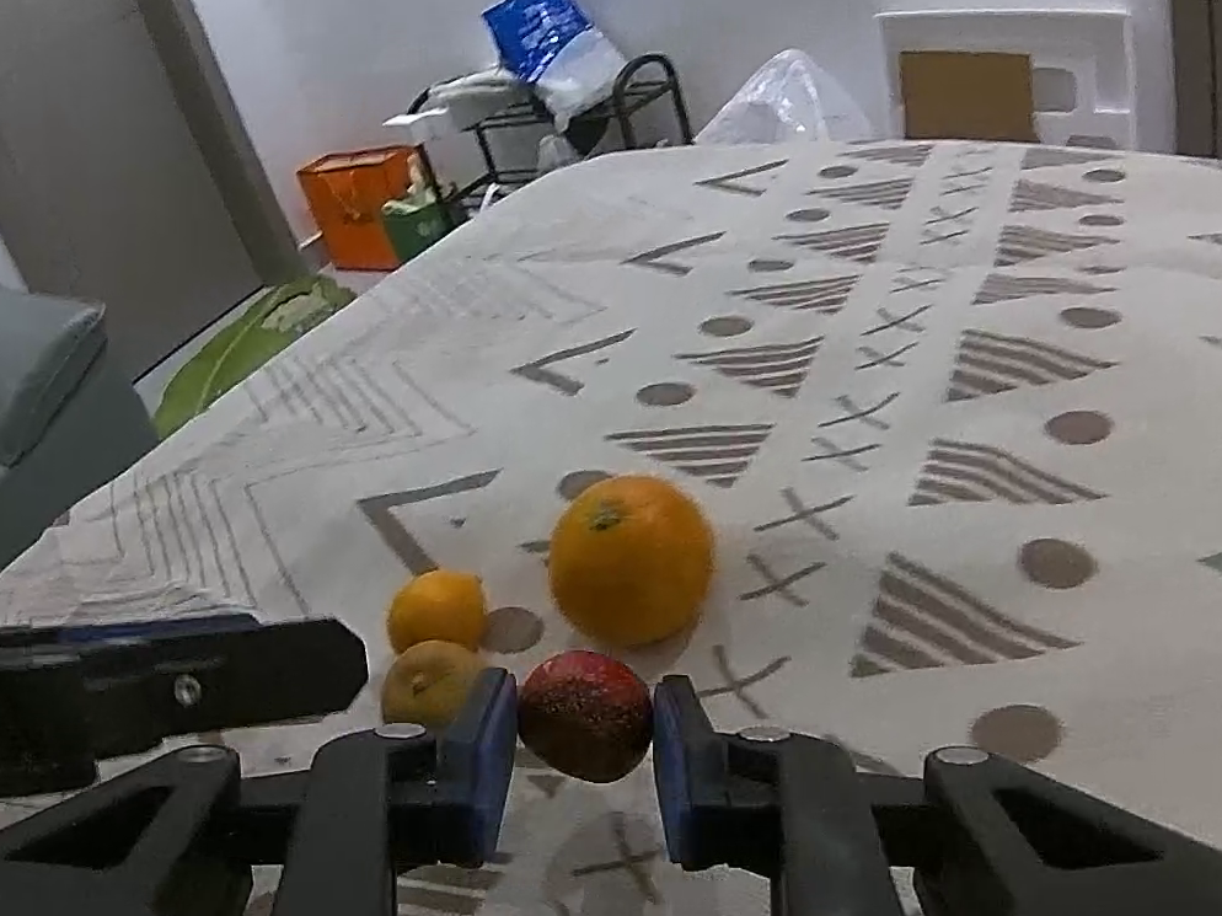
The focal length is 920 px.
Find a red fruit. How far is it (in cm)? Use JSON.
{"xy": [584, 716], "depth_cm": 12.5}
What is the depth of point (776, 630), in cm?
20.5
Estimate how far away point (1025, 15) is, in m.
1.28
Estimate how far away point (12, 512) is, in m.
1.35
